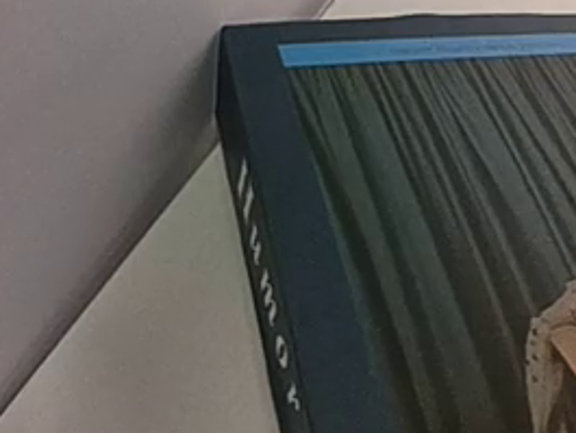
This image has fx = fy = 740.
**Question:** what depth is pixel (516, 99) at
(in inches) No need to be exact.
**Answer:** 9 inches or so.

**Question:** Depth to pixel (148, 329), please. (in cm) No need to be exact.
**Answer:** Roughly 21 centimetres.

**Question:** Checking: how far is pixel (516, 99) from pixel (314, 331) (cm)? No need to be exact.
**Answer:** 11 centimetres

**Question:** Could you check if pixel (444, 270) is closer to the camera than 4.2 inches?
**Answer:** no

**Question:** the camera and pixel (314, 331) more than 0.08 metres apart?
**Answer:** yes

